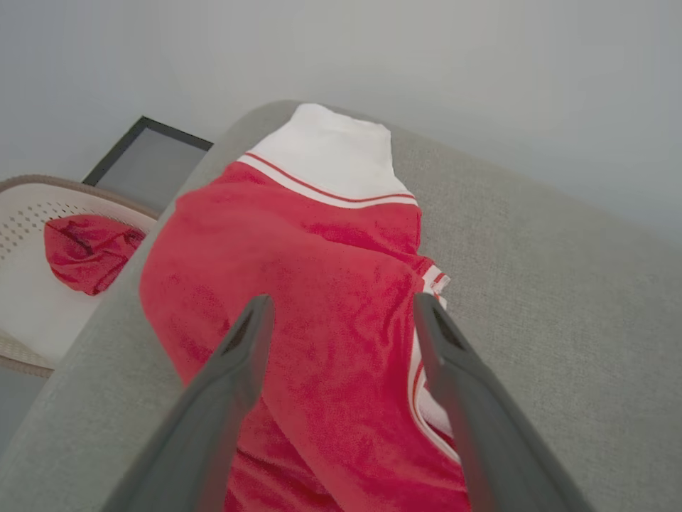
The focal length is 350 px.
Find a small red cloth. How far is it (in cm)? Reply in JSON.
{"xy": [87, 249], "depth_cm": 49.1}
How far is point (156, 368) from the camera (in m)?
0.23
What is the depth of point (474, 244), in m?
0.30
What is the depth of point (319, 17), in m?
0.42
